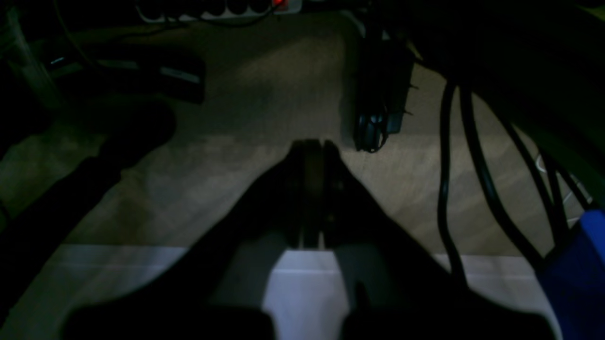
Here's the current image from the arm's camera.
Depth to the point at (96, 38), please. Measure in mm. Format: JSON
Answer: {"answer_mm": 560}
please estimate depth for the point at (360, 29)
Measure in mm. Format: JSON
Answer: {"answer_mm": 549}
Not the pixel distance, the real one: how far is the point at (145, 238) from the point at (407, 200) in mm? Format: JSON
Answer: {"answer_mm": 1021}
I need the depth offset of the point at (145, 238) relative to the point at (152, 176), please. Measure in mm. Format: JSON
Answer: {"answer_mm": 208}
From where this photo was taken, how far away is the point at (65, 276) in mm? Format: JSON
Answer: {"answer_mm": 917}
